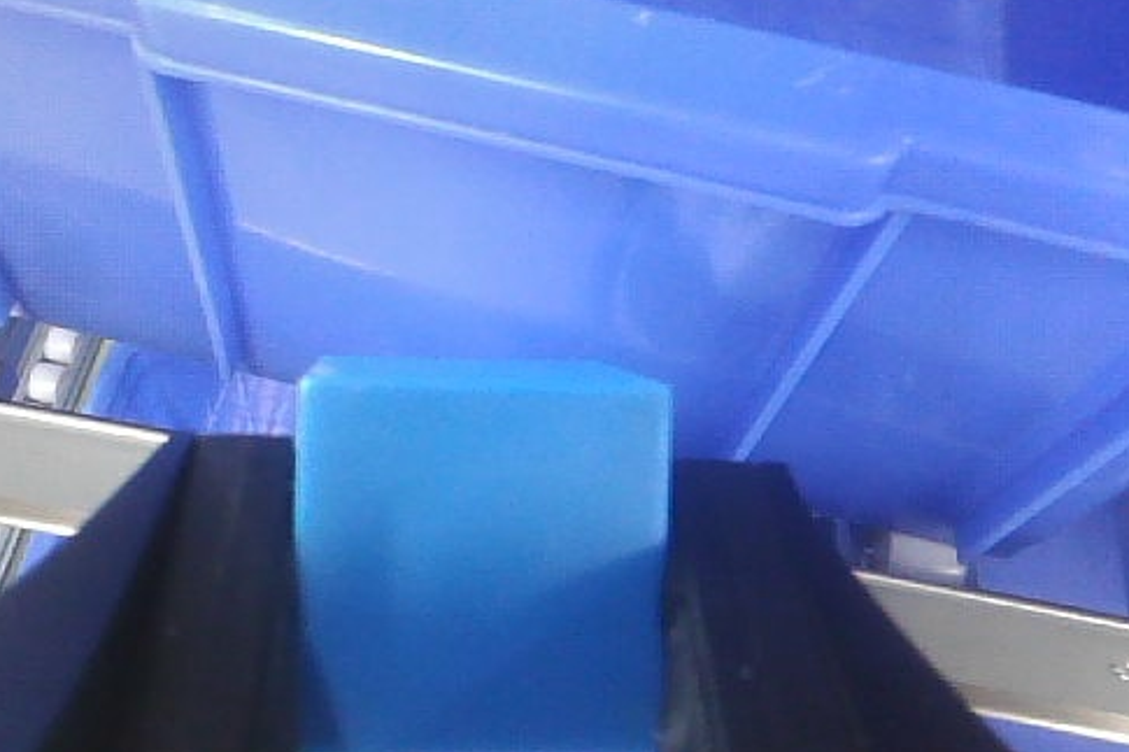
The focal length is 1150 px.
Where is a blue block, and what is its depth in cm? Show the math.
Position in the image: (485, 559)
Opposite edges: (297, 555), (665, 565)
Apparent span = √((665 − 297)² + (565 − 555)²) = 368 px
Real span ≈ 3.2 cm
Depth = focal length × real span / apparent span = 1150 × 3.2 / 368 = 10.0 cm
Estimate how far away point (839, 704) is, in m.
0.081
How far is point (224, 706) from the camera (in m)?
0.083
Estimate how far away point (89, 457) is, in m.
0.312
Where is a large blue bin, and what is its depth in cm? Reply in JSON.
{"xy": [496, 129], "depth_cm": 18.2}
